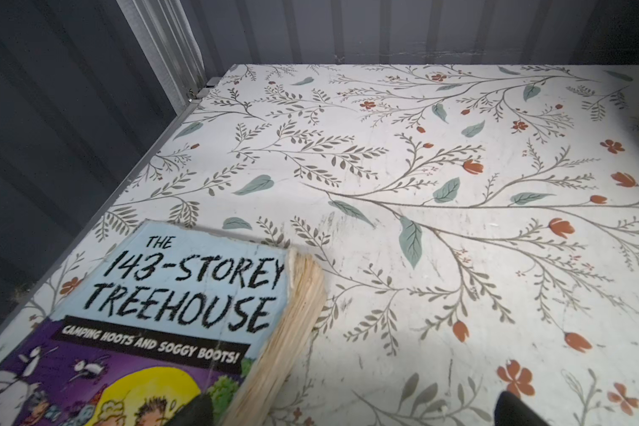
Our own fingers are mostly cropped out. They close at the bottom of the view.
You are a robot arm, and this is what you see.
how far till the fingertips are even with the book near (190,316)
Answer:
Around 0.046 meters to go.
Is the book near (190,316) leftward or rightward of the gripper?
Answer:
For the book near (190,316), it's left.
